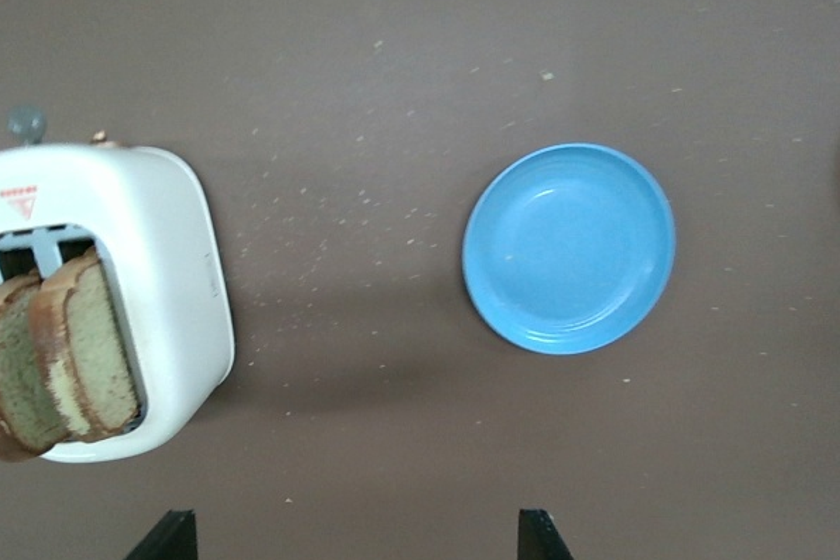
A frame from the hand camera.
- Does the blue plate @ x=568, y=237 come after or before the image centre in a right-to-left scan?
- before
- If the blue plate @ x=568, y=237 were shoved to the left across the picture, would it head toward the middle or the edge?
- the middle
